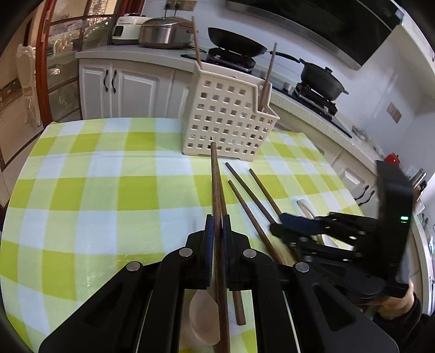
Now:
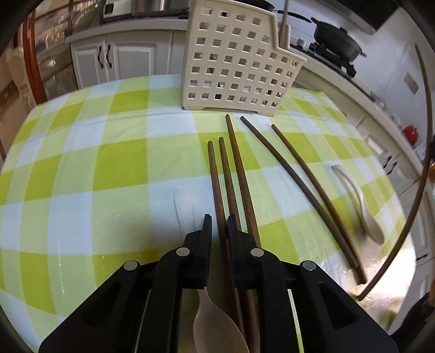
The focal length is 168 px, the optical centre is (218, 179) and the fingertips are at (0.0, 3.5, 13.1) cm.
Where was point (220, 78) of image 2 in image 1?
[212, 134]
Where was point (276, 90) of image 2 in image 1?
[254, 142]
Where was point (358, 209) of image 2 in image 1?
[320, 236]
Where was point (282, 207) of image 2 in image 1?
[251, 234]
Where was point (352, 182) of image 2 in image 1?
[313, 213]
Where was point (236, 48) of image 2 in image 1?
[225, 112]
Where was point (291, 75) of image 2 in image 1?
[267, 131]
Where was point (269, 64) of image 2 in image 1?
[249, 123]
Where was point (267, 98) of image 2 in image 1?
[247, 148]
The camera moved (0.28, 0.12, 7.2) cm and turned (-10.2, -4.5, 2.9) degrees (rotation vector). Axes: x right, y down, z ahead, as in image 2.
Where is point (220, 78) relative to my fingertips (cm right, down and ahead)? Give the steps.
In image 1: (212, 134)
Lens distortion: too large to triangulate
Depth ~ 17.0 cm
Right of the camera ~ 0.1 cm
Down from the camera ~ -11.8 cm
From the fingertips = (right, down, depth) - fingertips = (0.1, -11.8, 17.0) - (0.0, 3.5, 13.1) = (0.1, -15.3, 3.9) cm
Between the fingers? no
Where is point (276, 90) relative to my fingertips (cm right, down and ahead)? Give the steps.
In image 1: (254, 142)
Lens distortion: too large to triangulate
Depth ~ 19.4 cm
Right of the camera ~ 7.8 cm
Down from the camera ~ -12.0 cm
From the fingertips = (right, down, depth) - fingertips = (7.8, -12.0, 19.4) - (0.0, 3.5, 13.1) = (7.8, -15.5, 6.3) cm
Between the fingers? no
